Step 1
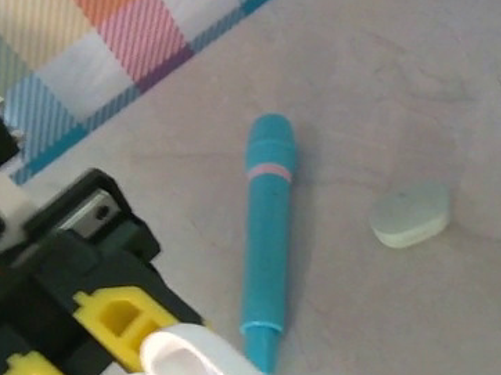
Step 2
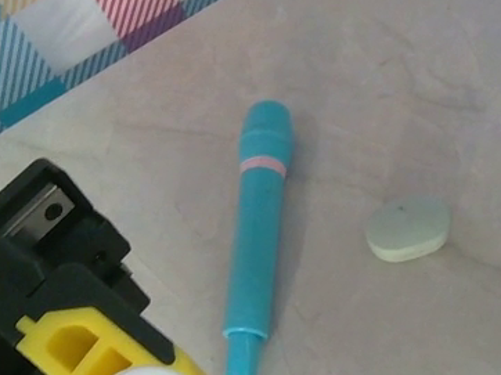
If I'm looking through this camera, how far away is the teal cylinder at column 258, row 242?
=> Estimated at 15.8 inches.
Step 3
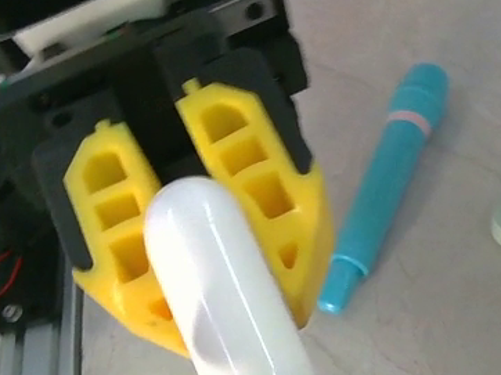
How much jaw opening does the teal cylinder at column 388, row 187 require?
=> 1.3 inches, roughly.
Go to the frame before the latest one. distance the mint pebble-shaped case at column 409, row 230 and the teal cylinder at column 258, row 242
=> 4.3 inches or so.
